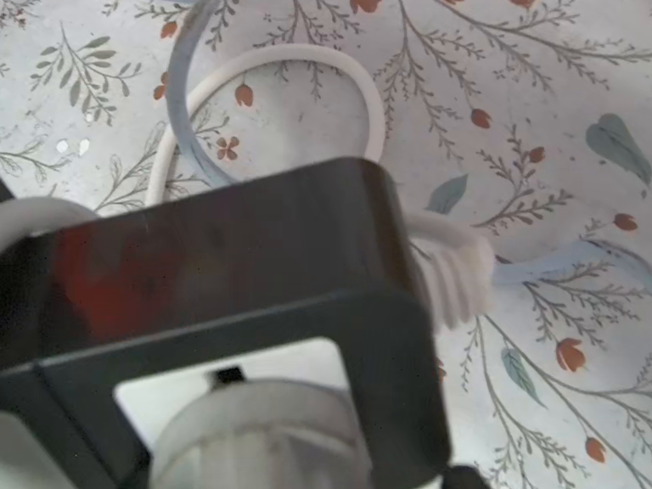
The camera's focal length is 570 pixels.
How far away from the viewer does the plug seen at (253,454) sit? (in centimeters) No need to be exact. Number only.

8

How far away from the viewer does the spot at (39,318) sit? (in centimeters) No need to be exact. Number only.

9

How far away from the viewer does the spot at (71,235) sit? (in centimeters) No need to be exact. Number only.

10

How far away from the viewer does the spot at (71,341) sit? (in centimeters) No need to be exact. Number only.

8

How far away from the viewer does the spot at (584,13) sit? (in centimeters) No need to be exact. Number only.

26

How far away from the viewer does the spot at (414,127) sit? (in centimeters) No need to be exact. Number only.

26

